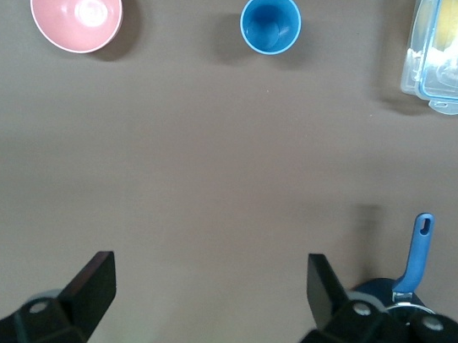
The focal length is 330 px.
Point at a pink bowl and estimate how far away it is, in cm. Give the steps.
Position in the image: (77, 11)
Edge pixels: (30, 5), (121, 5)
Size in the image = 121 − 30 = 91 px
True size ≈ 13.2 cm
Depth = focal length × true size / size in the image = 330 × 13.2 / 91 = 47.9 cm
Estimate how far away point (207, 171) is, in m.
0.59
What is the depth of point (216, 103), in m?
0.57
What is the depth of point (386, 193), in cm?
60.6
